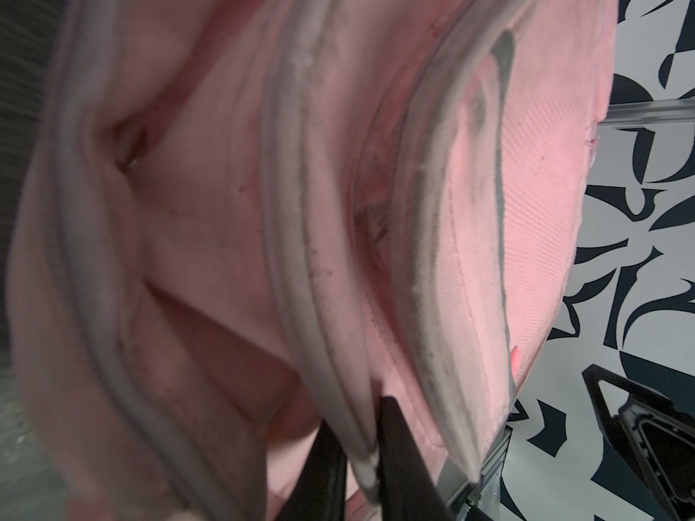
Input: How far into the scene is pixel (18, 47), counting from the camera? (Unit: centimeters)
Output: 7.7
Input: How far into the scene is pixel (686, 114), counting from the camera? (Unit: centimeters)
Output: 55.0
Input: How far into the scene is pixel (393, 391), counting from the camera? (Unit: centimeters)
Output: 9.7
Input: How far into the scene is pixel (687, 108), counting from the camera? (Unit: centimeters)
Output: 54.7
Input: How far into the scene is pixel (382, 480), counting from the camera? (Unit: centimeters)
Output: 6.7
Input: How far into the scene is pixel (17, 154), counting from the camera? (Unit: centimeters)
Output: 8.1
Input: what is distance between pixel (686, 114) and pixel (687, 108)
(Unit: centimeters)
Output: 1.0
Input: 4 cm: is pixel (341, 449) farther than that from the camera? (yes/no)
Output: Yes.
